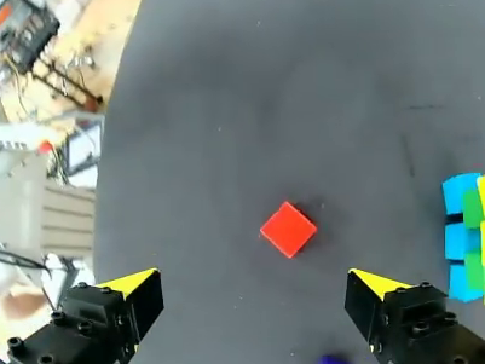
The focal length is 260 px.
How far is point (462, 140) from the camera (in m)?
0.191
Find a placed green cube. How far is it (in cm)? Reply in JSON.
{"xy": [471, 201], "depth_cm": 14.7}
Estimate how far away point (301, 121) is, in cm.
22.4
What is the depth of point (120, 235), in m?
0.232
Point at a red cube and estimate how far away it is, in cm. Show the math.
Location: (288, 229)
Edge pixels: (272, 215), (304, 244)
Span in pixels = √((304 - 272)² + (244 - 215)²) = 43 px
Actual span ≈ 3.1 cm
Depth = focal length · actual span / span in pixels = 260 · 3.1 / 43 = 18.7 cm
